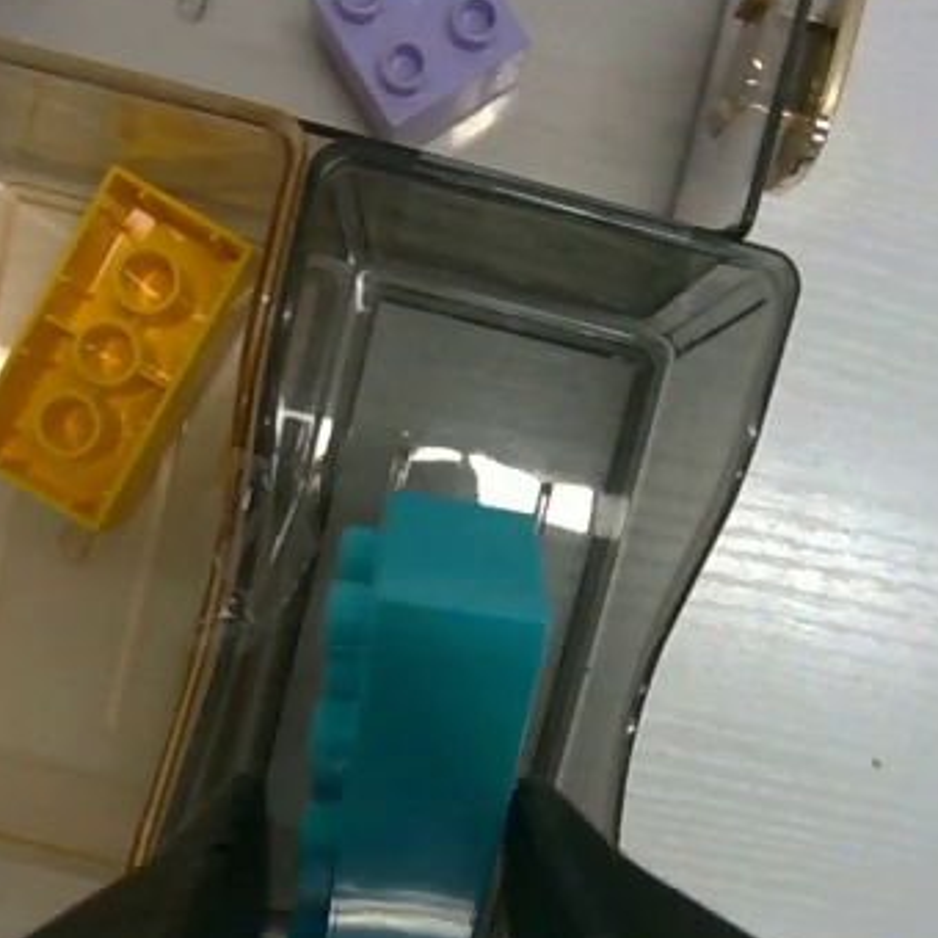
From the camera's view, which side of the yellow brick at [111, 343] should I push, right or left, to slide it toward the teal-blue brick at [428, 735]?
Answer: Left.
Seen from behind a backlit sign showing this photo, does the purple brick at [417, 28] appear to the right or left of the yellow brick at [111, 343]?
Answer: Left.
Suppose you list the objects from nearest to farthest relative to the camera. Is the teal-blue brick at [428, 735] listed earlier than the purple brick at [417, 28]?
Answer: Yes.
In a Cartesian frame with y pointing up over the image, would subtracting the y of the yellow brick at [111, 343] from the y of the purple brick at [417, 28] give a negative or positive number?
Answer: Positive.
